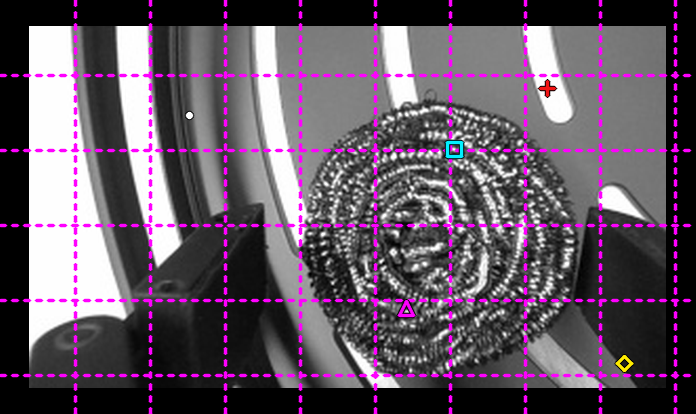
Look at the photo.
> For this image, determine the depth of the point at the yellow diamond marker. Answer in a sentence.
Along the camera's viewing axis, the point at the yellow diamond marker is 3.0 inches out.
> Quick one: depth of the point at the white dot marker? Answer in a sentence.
In camera coordinates, the point at the white dot marker has a depth of 5.6 inches.
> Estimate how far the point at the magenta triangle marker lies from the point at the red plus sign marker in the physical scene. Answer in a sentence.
As the crow flies, the point at the red plus sign marker to the point at the magenta triangle marker is 2.9 inches.
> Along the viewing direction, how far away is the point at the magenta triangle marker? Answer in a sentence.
In camera coordinates, the point at the magenta triangle marker has a depth of 3.7 inches.
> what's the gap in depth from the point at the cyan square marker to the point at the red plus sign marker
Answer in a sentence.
From the viewpoint, the point at the red plus sign marker is farther than the point at the cyan square marker by approximately 1.1 inches.
